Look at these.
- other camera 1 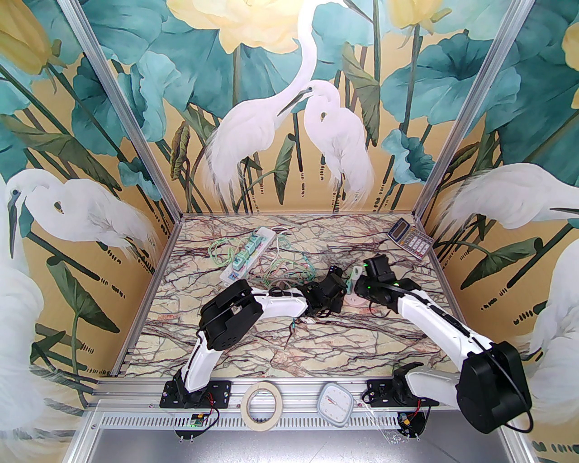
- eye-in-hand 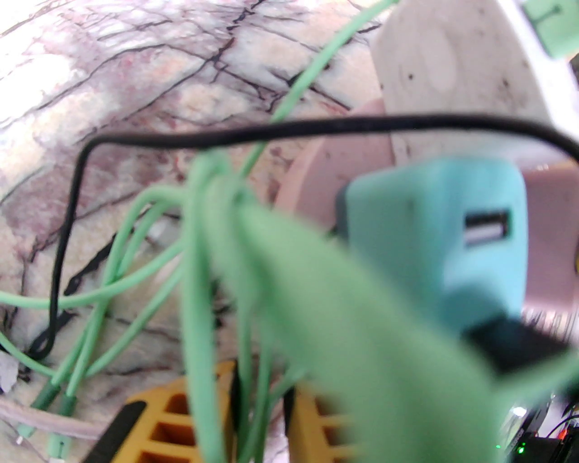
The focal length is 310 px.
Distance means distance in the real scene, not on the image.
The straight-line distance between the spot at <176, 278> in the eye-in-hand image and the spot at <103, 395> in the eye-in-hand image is 2.1 inches.
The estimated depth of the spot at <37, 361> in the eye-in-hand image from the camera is 3.0 inches.
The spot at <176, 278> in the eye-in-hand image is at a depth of 3.9 inches.
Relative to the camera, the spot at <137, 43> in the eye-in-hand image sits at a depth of 4.4 inches.
